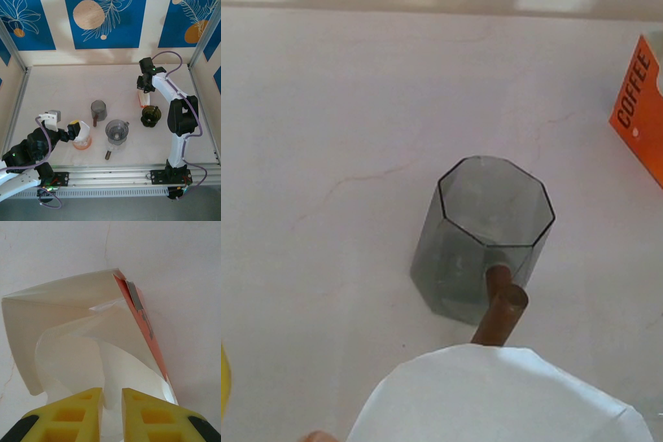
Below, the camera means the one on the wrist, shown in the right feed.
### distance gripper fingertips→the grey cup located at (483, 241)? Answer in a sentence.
Distance is 9.0 in.

